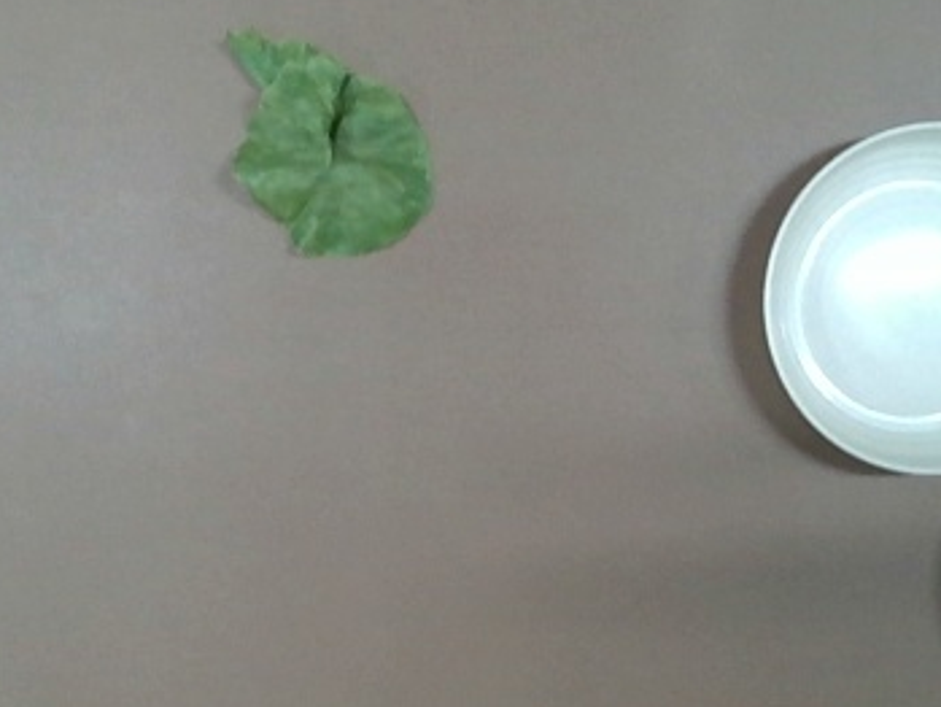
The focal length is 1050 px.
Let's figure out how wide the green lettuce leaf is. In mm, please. roughly 103 mm
